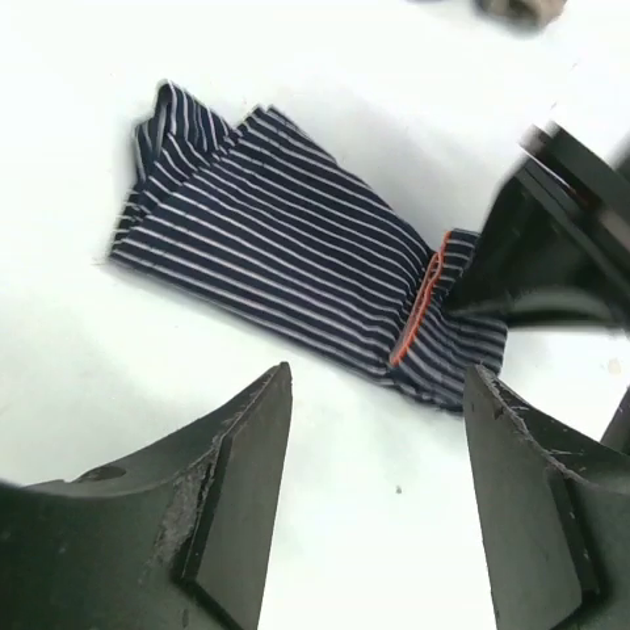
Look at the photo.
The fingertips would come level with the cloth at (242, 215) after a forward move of 12 centimetres.
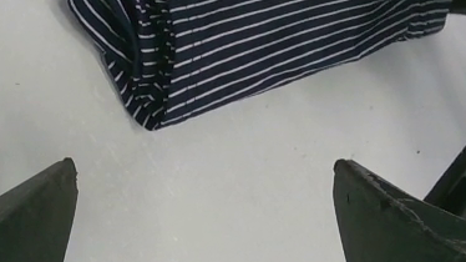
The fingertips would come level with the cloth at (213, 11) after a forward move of 12 centimetres.
